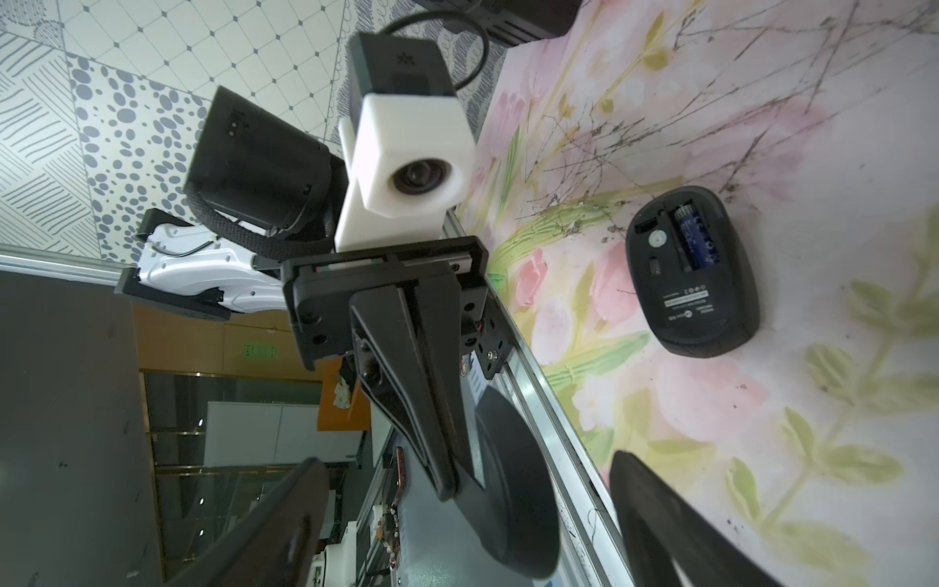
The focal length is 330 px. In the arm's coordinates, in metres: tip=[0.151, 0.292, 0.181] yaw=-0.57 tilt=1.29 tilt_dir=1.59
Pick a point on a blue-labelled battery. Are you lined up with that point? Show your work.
Blue-labelled battery: pixel (696, 239)
Going straight down, the gripper lands at: (775, 472)
Gap right in the picture ≈ 0.014 m (measured in the arm's xy plane; from this camera angle, the point appears left of the landing spot)
Gap up in the picture ≈ 0.113 m
Picture right, in the arm's axes = (cos(yaw), sin(yaw)) = (cos(-0.57), sin(-0.57)) = (0.842, -0.540)
Picture up, in the arm's axes = (-sin(yaw), cos(yaw)) = (0.540, 0.842)
Move = gap right * picture right + gap up * picture up = 0.014 * (0.842, -0.540) + 0.113 * (0.540, 0.842) = (0.073, 0.088) m
New position = tip + move = (0.151, 0.292) + (0.073, 0.088) = (0.224, 0.380) m
Length of the move = sqrt(0.073^2 + 0.088^2) = 0.114 m
Lined up (within 0.02 m)? 0.114 >= 0.02, so no
